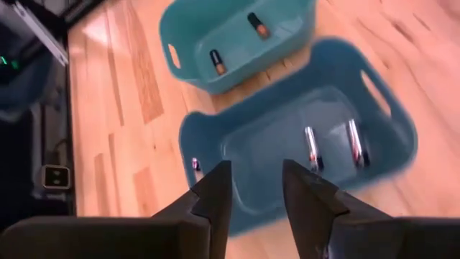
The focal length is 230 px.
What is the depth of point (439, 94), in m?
0.241
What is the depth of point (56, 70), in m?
0.584
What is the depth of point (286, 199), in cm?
10.0
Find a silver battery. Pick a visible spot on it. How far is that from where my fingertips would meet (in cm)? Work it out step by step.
Where the fingertips would meet: at (255, 171), depth ~ 10.9 cm
Silver battery: at (315, 159), depth ~ 26.3 cm
Ahead = object depth - fingertip depth = 26.3 - 10.9 = 15.4 cm
Right of the fingertips ~ 8.3 cm
Down from the fingertips ~ 1.3 cm
Straight-line distance = sqrt(ahead**2 + right**2 + down**2) = sqrt(15.4**2 + 8.3**2 + 1.3**2) = 17.5 cm
